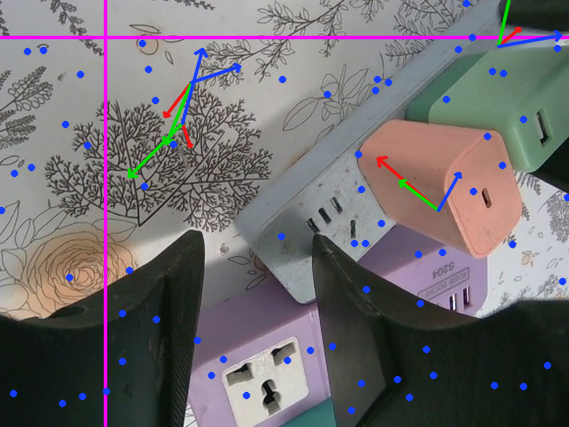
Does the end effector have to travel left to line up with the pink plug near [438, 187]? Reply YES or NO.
NO
